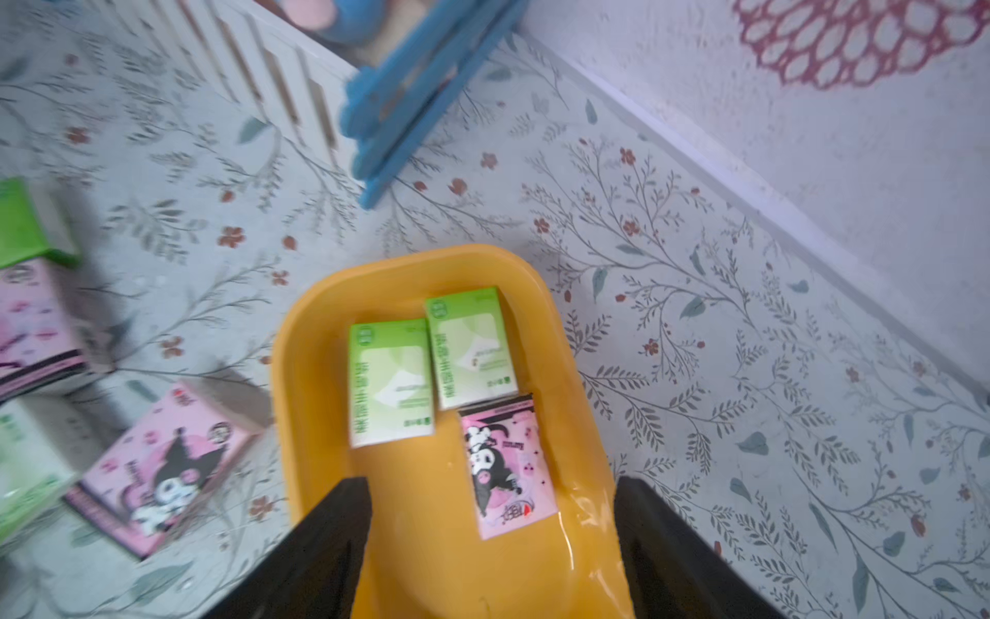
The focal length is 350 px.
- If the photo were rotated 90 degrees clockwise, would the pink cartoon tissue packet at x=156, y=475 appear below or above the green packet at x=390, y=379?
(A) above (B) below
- A
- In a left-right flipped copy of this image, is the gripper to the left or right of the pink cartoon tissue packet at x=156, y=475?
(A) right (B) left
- B
